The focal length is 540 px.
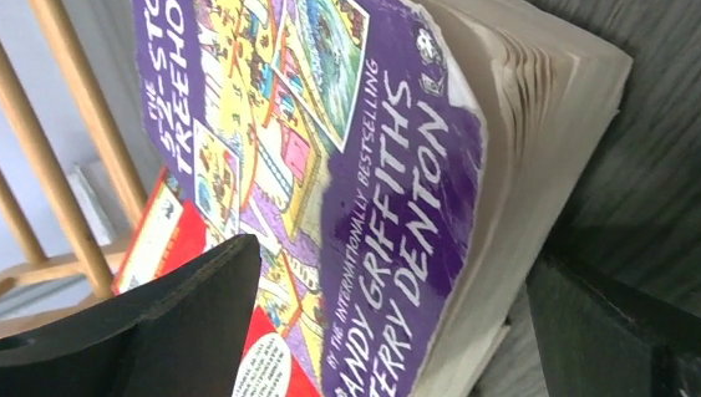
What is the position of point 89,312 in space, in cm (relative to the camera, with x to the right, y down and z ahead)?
(-4.5, 2.0, 9.7)

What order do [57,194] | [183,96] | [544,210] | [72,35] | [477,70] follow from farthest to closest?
1. [72,35]
2. [57,194]
3. [183,96]
4. [544,210]
5. [477,70]

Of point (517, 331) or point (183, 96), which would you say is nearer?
point (517, 331)

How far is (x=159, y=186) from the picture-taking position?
0.294 m

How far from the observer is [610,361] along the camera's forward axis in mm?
88

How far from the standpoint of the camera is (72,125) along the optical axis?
2.453 ft

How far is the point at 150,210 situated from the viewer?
296mm

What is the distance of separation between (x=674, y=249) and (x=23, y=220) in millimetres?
546

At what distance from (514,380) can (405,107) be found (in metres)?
0.121

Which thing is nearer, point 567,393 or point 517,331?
point 567,393

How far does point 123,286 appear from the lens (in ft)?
1.003

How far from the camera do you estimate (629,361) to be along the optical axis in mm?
81

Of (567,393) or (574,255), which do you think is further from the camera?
(574,255)

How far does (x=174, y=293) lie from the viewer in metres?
0.105

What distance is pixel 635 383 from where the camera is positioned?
79 mm

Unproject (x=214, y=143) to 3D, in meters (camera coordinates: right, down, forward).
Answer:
(-0.049, -0.020, 0.202)

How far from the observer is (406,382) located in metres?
0.131

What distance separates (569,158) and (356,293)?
0.067 meters

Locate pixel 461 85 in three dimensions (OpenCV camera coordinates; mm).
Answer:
(17, -18, 82)

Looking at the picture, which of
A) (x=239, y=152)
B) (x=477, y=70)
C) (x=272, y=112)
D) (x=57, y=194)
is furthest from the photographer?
(x=57, y=194)

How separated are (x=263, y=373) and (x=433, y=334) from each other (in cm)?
11.9

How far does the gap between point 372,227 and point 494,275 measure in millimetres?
31

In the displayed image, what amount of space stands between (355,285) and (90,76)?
0.349m
